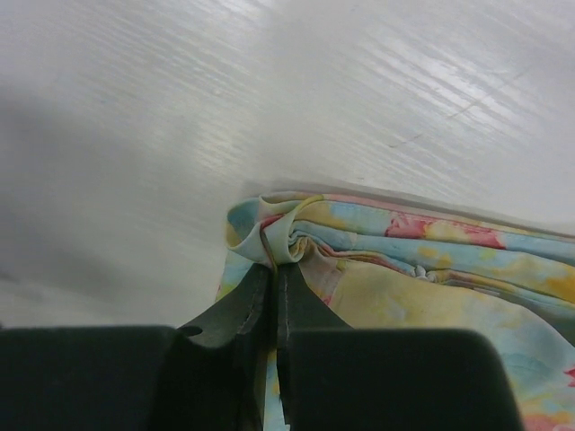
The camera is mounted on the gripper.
**Question:** How far away does pixel column 106, row 286 sit from the point where this was shot? Round it.
**Answer:** ~17 centimeters

**Question:** What depth would a depth sensor at the camera report for pixel column 298, row 164? Round it.
**Answer:** ~13 centimeters

**Question:** which is nearer, pixel column 122, row 288 or pixel column 503, row 217
**Answer:** pixel column 503, row 217

